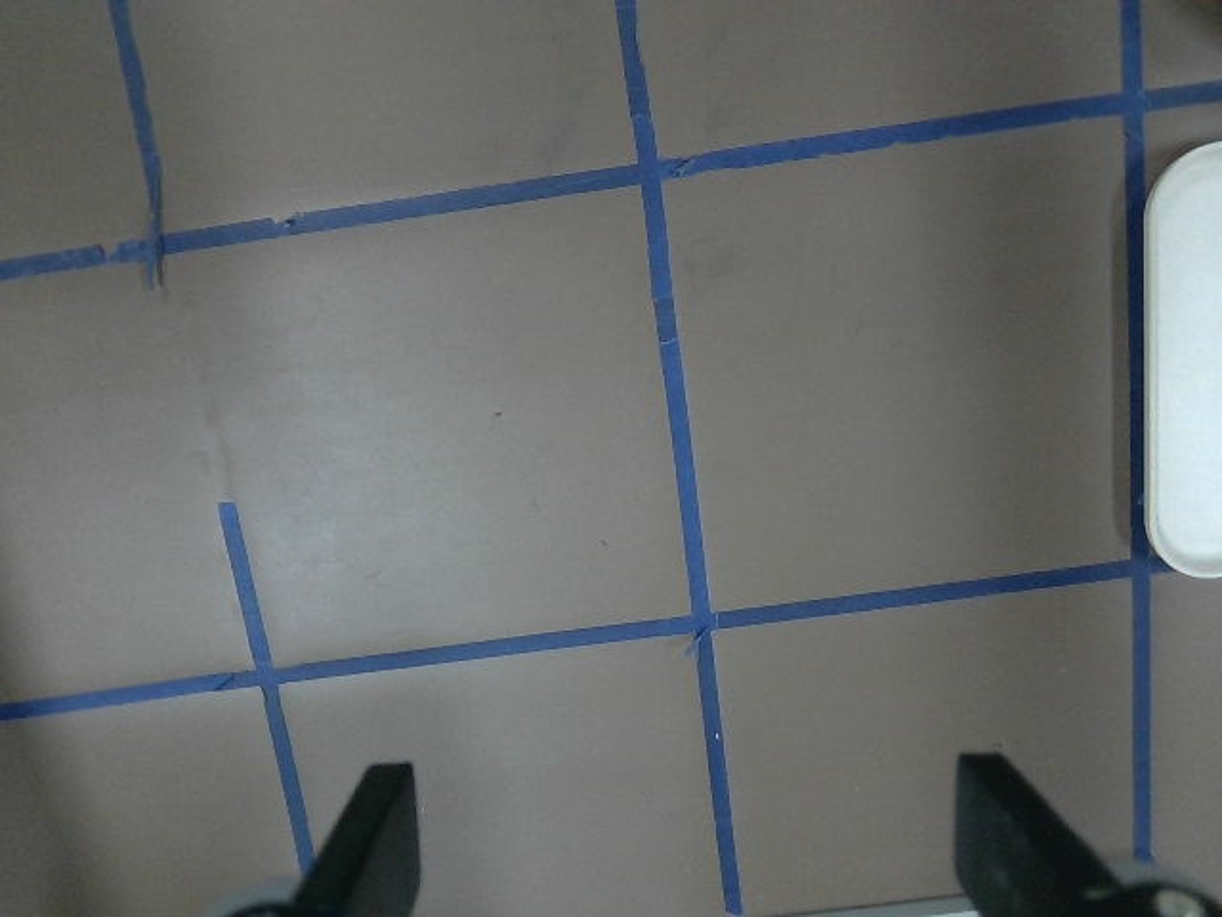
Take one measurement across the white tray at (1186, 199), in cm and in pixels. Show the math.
Actual size ≈ 21.2 cm
Opposite edges: (1183, 157), (1183, 570)
Apparent size = 570 - 157 = 413 px
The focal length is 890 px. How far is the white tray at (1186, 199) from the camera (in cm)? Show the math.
Distance = focal length * actual size / apparent size = 890 * 21.2 / 413 = 45.7 cm
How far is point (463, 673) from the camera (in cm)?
49.9
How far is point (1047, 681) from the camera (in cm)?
49.6
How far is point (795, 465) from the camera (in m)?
0.472
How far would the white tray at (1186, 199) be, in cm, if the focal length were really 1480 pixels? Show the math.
Distance = focal length * actual size / apparent size = 1480 * 21.2 / 413 = 76.0 cm
